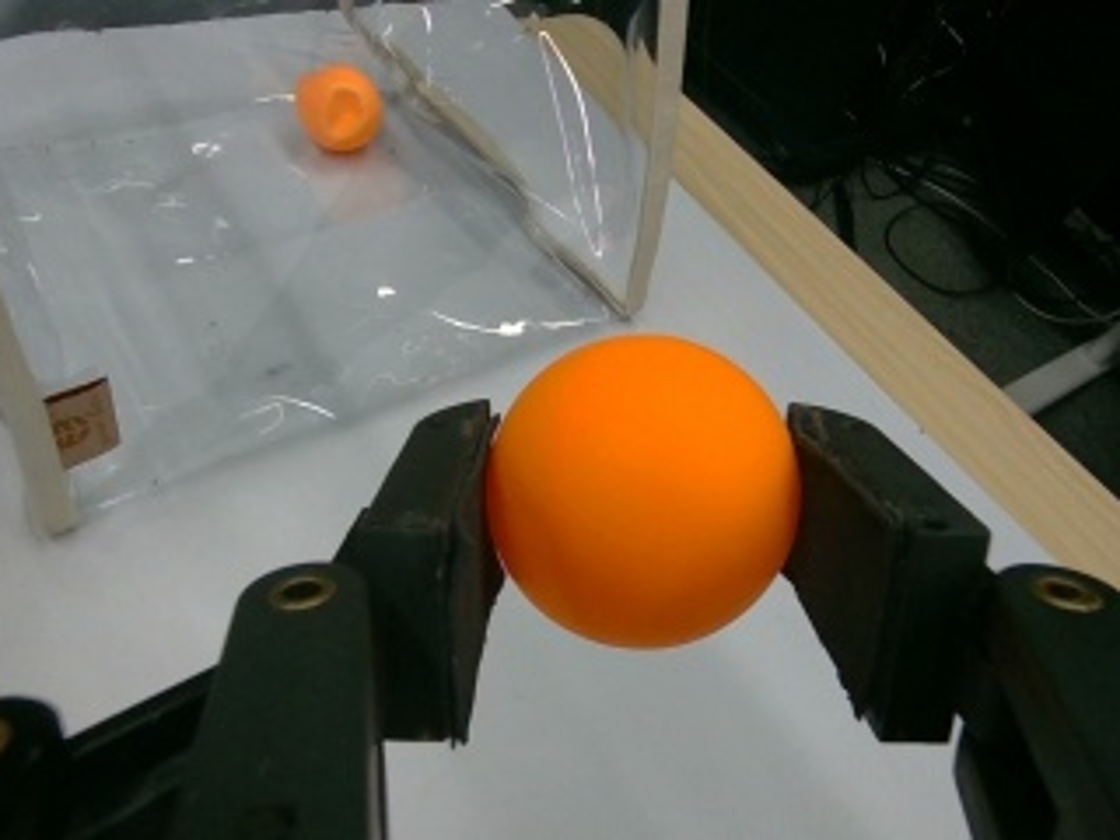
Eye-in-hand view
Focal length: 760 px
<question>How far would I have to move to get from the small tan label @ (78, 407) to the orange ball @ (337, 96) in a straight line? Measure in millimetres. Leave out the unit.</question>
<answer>217</answer>
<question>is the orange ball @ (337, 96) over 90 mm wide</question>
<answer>no</answer>
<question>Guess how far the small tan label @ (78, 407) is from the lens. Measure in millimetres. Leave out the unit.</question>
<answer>215</answer>
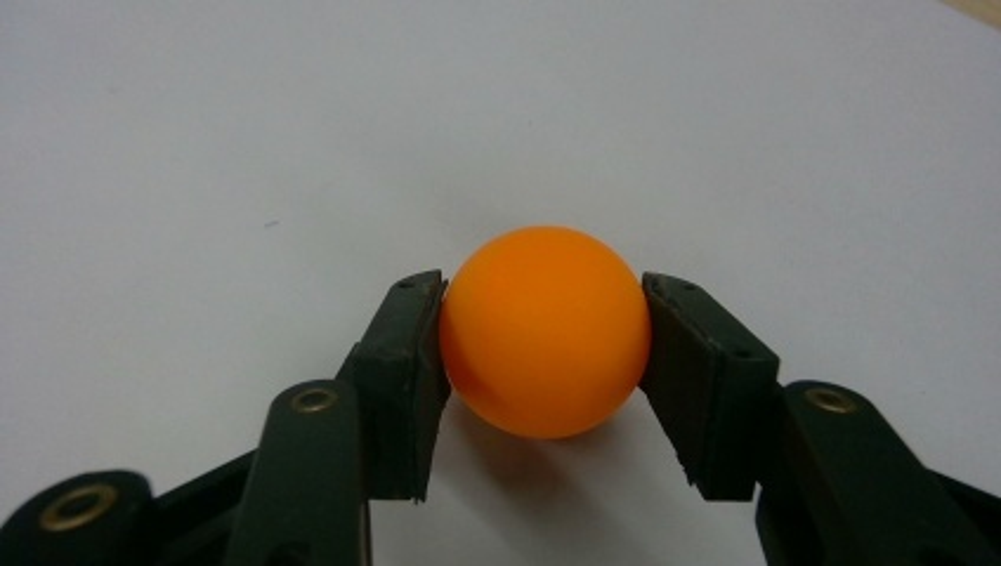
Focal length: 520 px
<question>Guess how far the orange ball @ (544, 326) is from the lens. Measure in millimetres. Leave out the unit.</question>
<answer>75</answer>
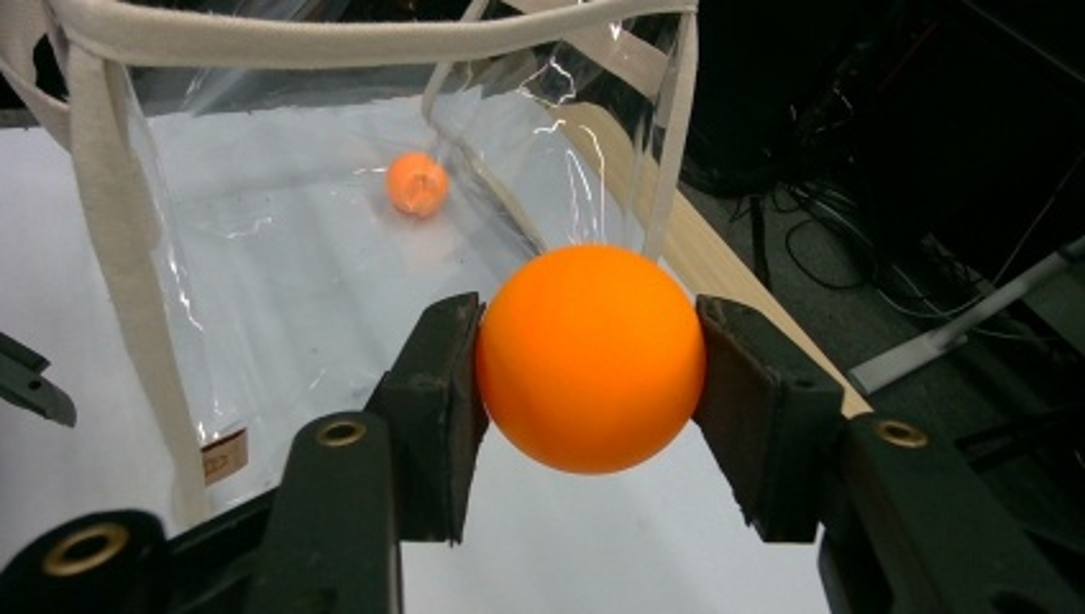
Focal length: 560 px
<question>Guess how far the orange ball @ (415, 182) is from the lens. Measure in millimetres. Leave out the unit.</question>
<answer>375</answer>
